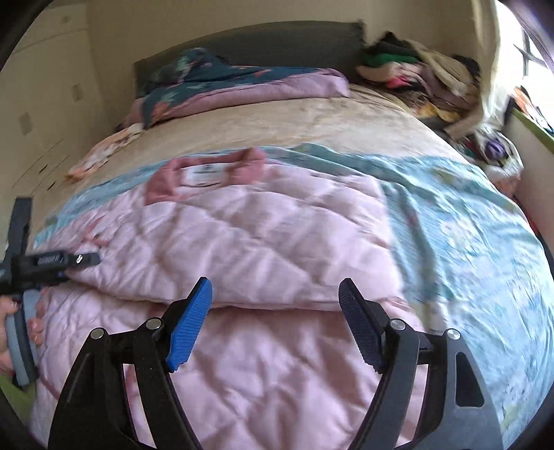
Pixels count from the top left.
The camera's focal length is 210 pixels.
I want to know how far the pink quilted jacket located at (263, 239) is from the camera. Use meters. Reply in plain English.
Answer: Relative to the camera, the pink quilted jacket located at (263, 239) sits at a depth of 0.196m.
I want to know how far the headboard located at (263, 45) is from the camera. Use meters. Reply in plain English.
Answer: Relative to the camera, the headboard located at (263, 45) sits at a depth of 1.234m.
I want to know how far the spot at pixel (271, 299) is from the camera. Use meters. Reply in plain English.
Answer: Relative to the camera, the spot at pixel (271, 299) sits at a depth of 0.154m.
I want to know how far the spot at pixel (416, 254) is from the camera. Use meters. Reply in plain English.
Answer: Relative to the camera, the spot at pixel (416, 254) sits at a depth of 0.223m.
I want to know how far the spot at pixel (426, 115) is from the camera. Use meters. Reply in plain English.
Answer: Relative to the camera, the spot at pixel (426, 115) sits at a depth of 0.974m.
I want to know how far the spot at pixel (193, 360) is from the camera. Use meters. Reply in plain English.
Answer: Relative to the camera, the spot at pixel (193, 360) sits at a depth of 0.142m.
